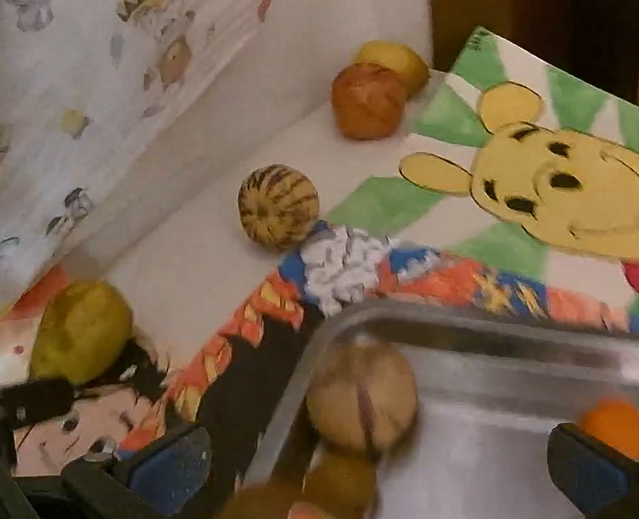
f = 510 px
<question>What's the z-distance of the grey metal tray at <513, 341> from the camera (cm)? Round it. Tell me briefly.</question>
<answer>Depth: 24 centimetres.</answer>
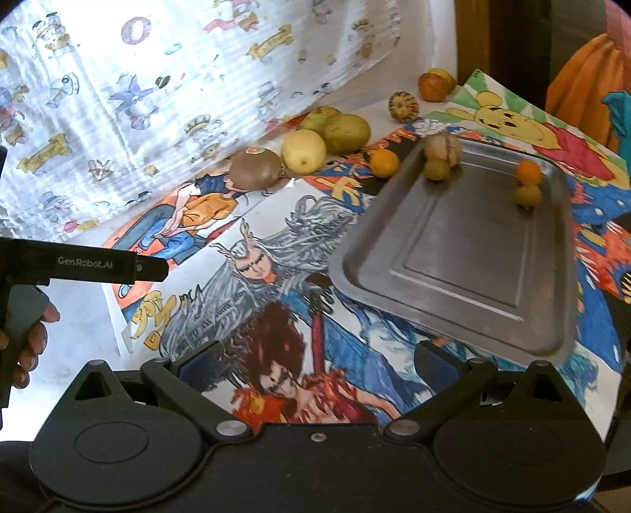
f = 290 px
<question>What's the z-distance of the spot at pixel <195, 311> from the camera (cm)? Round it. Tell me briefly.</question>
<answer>Depth: 23 centimetres.</answer>
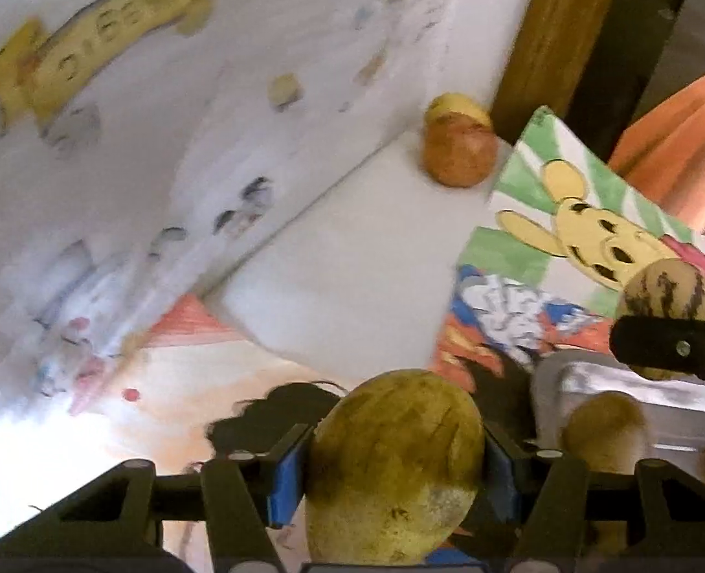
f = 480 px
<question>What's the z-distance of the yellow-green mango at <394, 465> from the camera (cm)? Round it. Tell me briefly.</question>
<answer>Depth: 11 centimetres.</answer>
